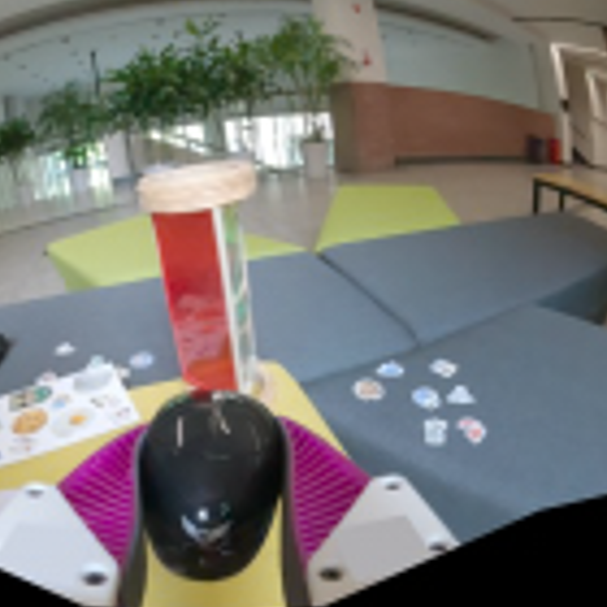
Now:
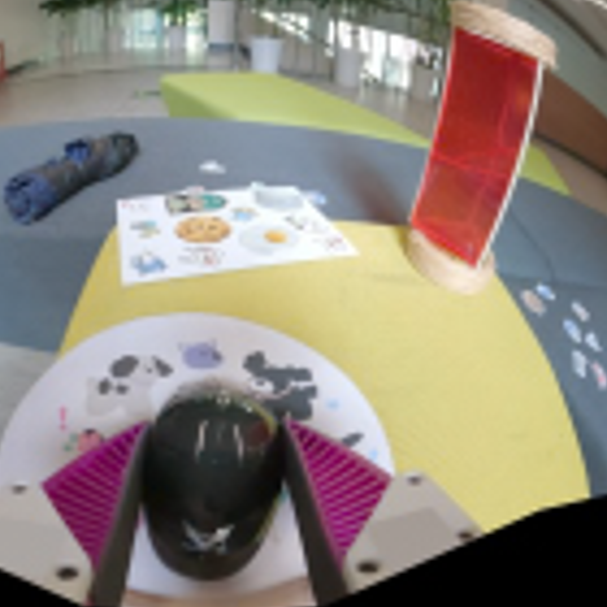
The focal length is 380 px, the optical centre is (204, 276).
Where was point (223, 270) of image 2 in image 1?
[36, 454]
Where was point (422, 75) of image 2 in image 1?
[314, 151]
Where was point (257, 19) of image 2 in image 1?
[148, 145]
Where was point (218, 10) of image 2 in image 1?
[114, 144]
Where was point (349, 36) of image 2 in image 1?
[242, 132]
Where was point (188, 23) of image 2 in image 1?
[90, 162]
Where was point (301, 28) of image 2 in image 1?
[192, 140]
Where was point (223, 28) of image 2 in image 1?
[122, 160]
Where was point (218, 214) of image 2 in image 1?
[43, 405]
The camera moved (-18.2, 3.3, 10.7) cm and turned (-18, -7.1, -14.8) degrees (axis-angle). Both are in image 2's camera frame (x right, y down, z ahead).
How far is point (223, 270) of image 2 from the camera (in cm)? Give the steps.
In image 1: (36, 454)
Lens distortion: too large to triangulate
Depth ≈ 30.6 cm
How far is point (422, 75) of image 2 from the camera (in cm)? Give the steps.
In image 1: (314, 151)
Lens distortion: too large to triangulate
Depth ≈ 316.8 cm
